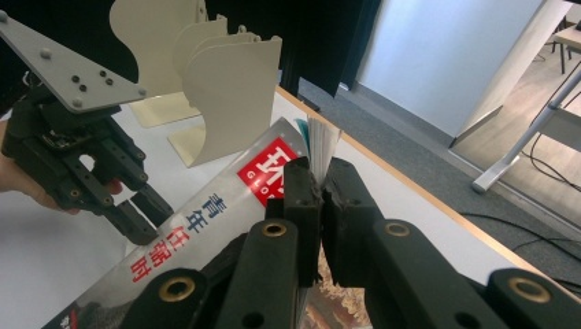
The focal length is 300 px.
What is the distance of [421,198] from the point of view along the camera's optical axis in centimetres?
44.9

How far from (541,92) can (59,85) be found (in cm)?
349.8

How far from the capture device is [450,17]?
1.483 meters

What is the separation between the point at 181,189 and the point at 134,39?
0.837ft

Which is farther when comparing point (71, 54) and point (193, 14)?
point (193, 14)

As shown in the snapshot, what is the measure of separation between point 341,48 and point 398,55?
19.67 inches

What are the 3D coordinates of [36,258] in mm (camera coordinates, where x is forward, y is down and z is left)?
(297, 95, 254)

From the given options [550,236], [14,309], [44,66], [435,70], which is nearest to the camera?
[44,66]

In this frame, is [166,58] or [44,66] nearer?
[44,66]

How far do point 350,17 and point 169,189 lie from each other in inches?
49.78

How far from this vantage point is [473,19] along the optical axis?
141.6cm

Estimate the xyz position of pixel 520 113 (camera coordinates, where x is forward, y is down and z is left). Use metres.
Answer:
(2.279, -0.391, -1.775)

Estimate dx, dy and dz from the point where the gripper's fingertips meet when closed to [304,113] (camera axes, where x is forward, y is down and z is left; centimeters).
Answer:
(46.6, -10.5, -2.0)

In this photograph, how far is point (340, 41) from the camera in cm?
144.1

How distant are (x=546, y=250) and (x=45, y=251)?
1710mm

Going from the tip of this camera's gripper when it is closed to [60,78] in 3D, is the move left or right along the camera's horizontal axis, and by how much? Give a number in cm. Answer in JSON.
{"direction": "left", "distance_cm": 16.3}

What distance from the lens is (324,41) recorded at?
1.497 metres

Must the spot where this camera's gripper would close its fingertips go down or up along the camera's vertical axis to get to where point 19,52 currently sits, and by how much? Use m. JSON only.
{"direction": "up", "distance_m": 0.076}

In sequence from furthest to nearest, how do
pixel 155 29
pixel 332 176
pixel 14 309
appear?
pixel 155 29 > pixel 14 309 > pixel 332 176

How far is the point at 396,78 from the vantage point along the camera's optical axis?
6.025 ft

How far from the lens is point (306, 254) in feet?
0.259

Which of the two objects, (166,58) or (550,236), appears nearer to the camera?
(166,58)

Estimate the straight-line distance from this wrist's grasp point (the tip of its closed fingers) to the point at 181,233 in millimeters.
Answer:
129

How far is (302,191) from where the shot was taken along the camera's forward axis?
0.280 ft

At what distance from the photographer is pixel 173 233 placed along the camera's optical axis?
205mm

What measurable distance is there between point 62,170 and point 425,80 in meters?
1.831

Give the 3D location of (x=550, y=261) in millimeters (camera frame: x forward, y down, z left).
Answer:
(1245, 410, -1095)
